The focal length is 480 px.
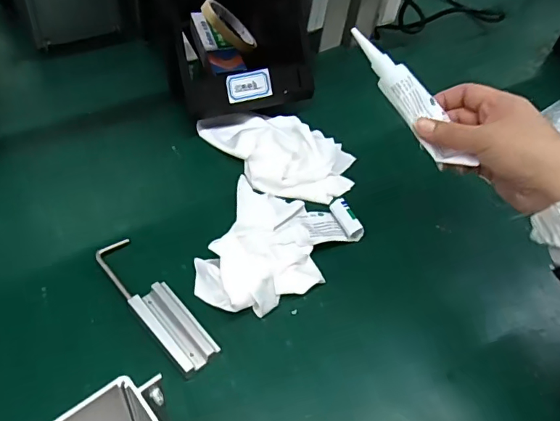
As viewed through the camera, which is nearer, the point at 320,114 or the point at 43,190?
the point at 43,190

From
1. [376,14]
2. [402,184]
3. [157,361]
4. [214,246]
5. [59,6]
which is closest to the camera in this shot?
[157,361]

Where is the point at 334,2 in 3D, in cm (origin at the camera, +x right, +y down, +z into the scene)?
(7.0, -27.1, 62.7)

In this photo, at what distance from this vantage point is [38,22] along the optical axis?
588mm

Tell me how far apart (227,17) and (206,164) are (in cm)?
26.0

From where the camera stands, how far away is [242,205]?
478mm

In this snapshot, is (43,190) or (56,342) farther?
(43,190)

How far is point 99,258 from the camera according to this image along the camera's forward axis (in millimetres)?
414

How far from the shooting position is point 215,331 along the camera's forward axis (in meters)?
0.392

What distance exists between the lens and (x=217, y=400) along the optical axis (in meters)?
0.359

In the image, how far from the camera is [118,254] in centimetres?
42.5

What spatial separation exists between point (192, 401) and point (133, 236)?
0.166 m

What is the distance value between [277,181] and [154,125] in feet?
0.549

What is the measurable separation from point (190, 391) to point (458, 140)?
280 mm

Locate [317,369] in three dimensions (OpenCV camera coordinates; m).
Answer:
(0.029, 0.126, 0.383)

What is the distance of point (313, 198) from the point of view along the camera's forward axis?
49.2cm

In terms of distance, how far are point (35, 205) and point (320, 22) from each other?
420 millimetres

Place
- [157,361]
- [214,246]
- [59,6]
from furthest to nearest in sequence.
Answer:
[59,6], [214,246], [157,361]

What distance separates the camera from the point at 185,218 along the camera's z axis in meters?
0.467

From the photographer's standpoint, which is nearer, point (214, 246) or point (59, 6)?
point (214, 246)

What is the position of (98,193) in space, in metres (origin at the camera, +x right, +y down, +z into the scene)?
(-0.187, -0.018, 0.477)

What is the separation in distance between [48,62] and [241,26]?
277 millimetres

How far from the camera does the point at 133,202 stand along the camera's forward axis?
47.5 cm
